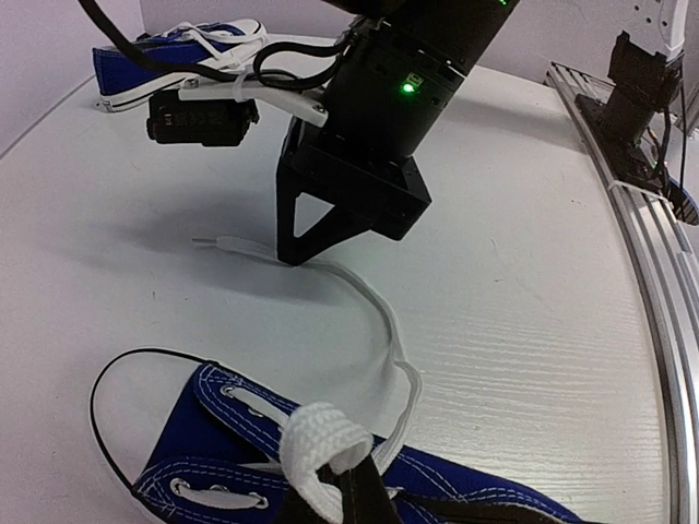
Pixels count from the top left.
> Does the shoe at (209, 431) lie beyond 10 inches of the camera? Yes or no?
no
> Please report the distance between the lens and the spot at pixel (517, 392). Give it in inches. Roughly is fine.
I'd say 8 inches.
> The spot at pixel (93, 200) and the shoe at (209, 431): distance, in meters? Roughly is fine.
Looks like 0.25 meters.
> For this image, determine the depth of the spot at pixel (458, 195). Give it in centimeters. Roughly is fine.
I'd say 30 centimeters.
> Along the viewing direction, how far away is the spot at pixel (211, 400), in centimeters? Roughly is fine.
14 centimeters from the camera.
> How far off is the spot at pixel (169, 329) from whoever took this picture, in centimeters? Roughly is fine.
Somewhere near 21 centimeters.
